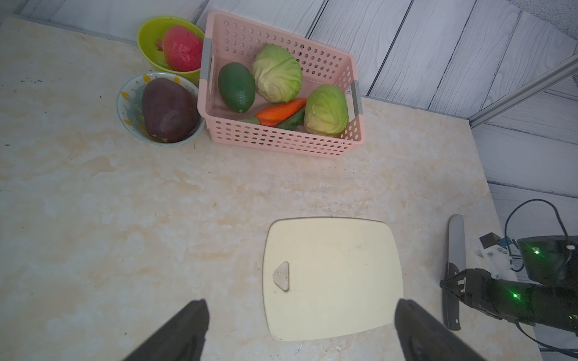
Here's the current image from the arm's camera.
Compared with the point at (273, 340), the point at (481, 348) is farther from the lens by 5.0 inches.
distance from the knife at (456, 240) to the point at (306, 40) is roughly 22.0 inches
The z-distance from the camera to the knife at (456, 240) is 19.7 inches.
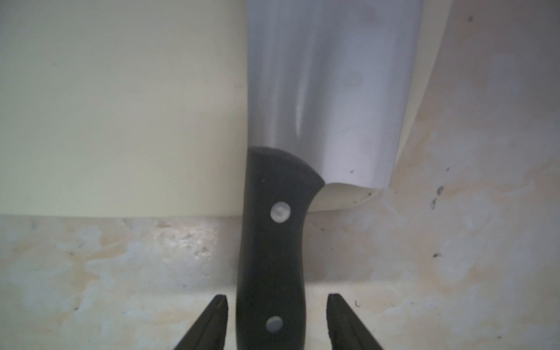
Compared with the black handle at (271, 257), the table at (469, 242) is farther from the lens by 1.3 inches.
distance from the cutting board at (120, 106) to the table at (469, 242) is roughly 7.1 inches
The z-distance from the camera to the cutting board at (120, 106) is 2.9 inches.
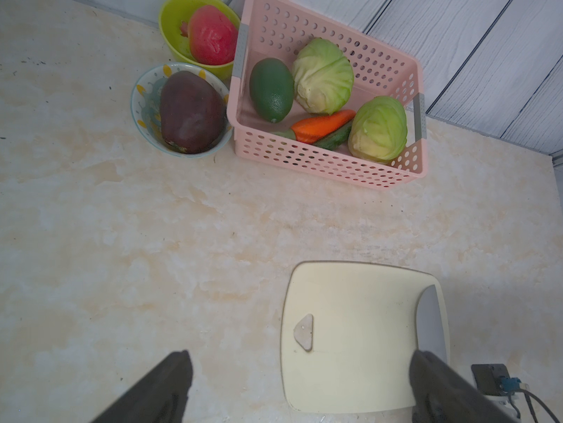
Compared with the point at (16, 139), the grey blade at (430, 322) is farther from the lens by 3.6 inches.
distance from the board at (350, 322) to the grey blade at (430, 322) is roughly 6.0 inches
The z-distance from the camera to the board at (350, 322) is 13.5 inches.
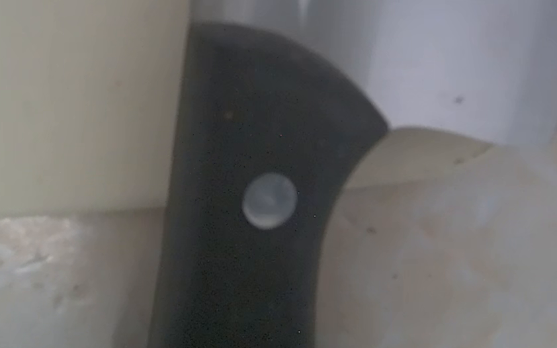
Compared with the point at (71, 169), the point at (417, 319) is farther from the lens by 1.2 inches.
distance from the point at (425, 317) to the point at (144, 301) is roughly 2.4 inches
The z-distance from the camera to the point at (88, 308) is 3.5 inches.
